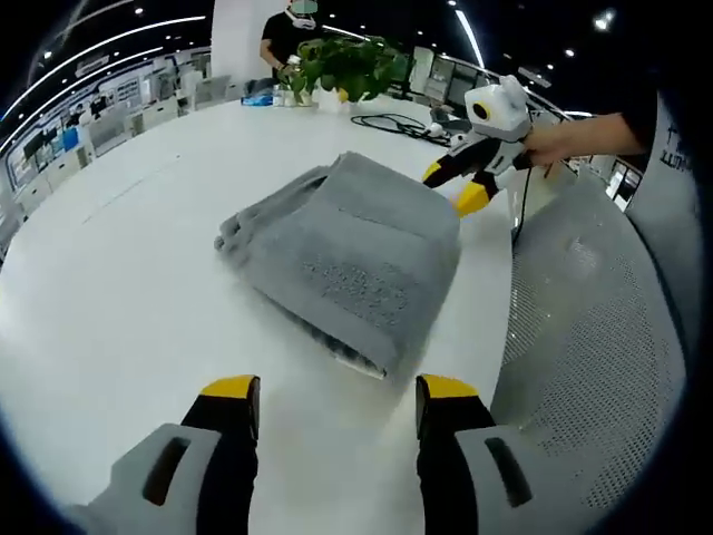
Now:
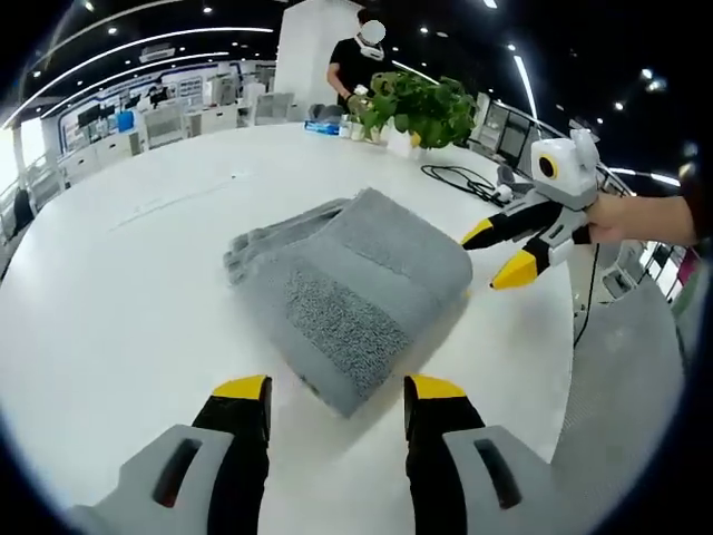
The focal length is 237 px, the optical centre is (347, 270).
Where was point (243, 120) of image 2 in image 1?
[183, 110]
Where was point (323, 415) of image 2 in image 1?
[255, 297]
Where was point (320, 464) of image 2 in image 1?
[255, 338]
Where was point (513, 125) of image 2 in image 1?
[460, 76]
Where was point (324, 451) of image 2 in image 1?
[257, 327]
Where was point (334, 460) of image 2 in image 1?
[266, 334]
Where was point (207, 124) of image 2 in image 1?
[149, 121]
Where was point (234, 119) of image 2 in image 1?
[175, 111]
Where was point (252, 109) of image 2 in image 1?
[191, 98]
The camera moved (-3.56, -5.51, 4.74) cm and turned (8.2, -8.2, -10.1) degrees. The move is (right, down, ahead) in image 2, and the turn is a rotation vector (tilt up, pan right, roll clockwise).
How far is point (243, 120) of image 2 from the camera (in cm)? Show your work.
Same point in image 1: (183, 110)
Lens distortion: too large to triangulate
Estimated depth: about 208.8 cm
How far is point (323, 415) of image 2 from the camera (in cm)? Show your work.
Same point in image 1: (255, 297)
Lens distortion: too large to triangulate
Estimated depth: about 12.7 cm
